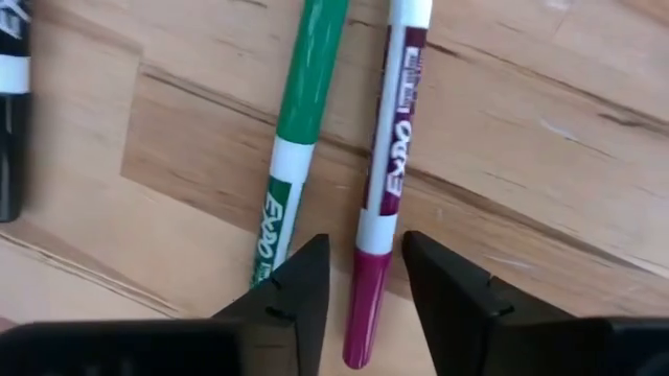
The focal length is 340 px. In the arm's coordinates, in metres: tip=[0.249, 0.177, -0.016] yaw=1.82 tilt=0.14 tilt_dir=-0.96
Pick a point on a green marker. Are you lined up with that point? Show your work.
Green marker: pixel (295, 136)
Spot straight below the gripper: (373, 245)
Gap right in the picture ≈ -0.021 m
Gap up in the picture ≈ 0.037 m
Picture right, in the arm's axes = (cos(yaw), sin(yaw)) = (cos(1.82), sin(1.82)) = (-0.247, 0.969)
Picture up, in the arm's axes = (-sin(yaw), cos(yaw)) = (-0.969, -0.247)
Move = gap right × picture right + gap up × picture up = -0.021 × (-0.247, 0.969) + 0.037 × (-0.969, -0.247) = (-0.031, -0.029) m
Goal = tip + move = (0.249, 0.177) + (-0.031, -0.029) = (0.218, 0.148) m
Distance to move = √((-0.031)² + (-0.029)²) = 0.042 m
Lined up (within 0.02 m)? 0.042 ≥ 0.02, so no
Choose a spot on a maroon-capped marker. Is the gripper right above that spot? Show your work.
Maroon-capped marker: pixel (382, 179)
Spot straight below the gripper: (373, 245)
Gap right in the picture ≈ 0.003 m
Gap up in the picture ≈ 0.026 m
Picture right, in the arm's axes = (cos(yaw), sin(yaw)) = (cos(1.82), sin(1.82)) = (-0.247, 0.969)
Picture up, in the arm's axes = (-sin(yaw), cos(yaw)) = (-0.969, -0.247)
Move = gap right × picture right + gap up × picture up = 0.003 × (-0.247, 0.969) + 0.026 × (-0.969, -0.247) = (-0.026, -0.004) m
Goal = tip + move = (0.249, 0.177) + (-0.026, -0.004) = (0.223, 0.173) m
Distance to move = √((-0.026)² + (-0.004)²) = 0.026 m
Lined up (within 0.02 m)? 0.026 ≥ 0.02, so no
